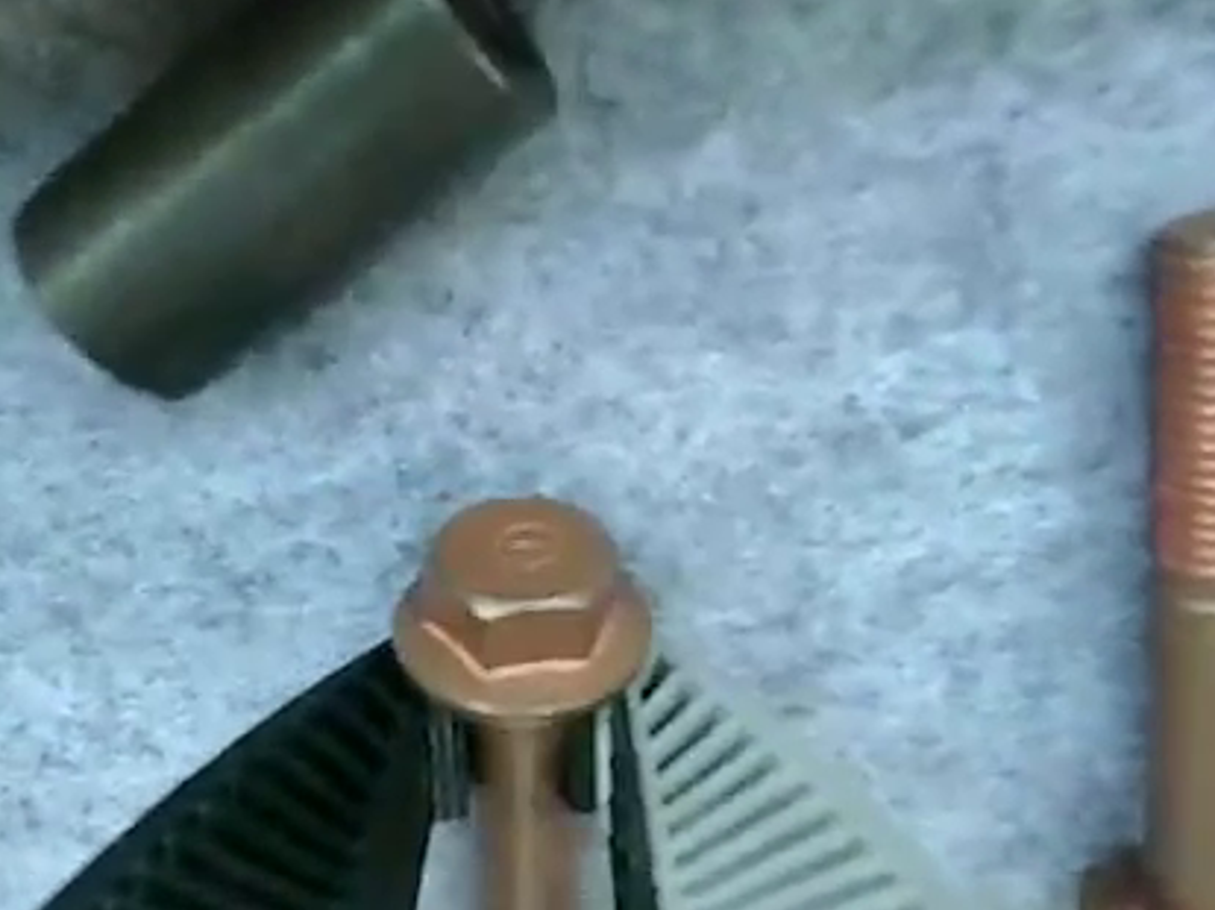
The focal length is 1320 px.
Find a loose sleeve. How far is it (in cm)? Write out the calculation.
Pixel: (283, 142)
Edge pixels: (188, 53), (369, 260)
Span in the image = sqrt((369 - 188)^2 + (260 - 53)^2) = 275 px
Physical span ≈ 1.7 cm
Depth = focal length * physical span / span in the image = 1320 * 1.7 / 275 = 8.2 cm
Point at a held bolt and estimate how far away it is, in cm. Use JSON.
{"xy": [517, 620], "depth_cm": 10.1}
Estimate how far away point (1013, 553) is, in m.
0.110
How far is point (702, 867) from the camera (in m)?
0.092
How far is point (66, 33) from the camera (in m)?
0.091
